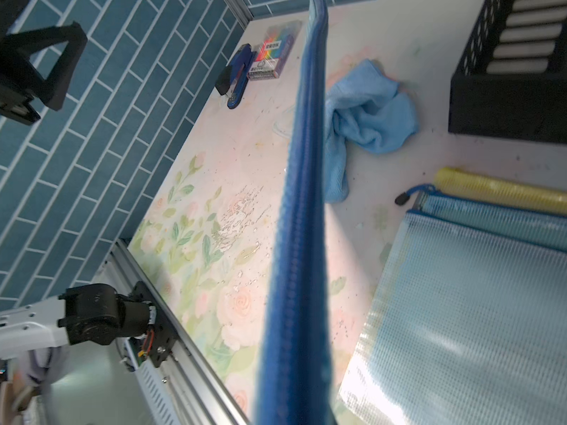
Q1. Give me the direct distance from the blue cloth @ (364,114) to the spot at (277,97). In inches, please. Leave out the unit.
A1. 9.4

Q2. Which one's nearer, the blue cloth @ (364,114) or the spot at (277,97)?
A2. blue cloth @ (364,114)

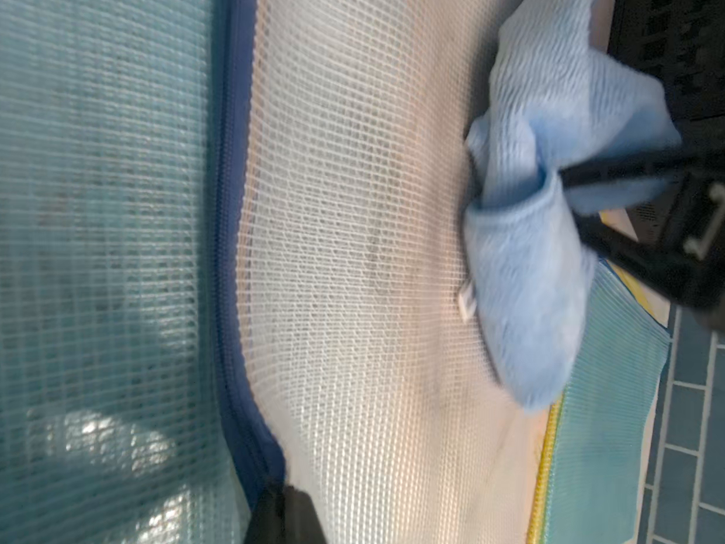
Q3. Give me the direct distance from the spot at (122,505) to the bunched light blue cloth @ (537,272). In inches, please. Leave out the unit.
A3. 6.6

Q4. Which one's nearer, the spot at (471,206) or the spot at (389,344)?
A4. spot at (389,344)

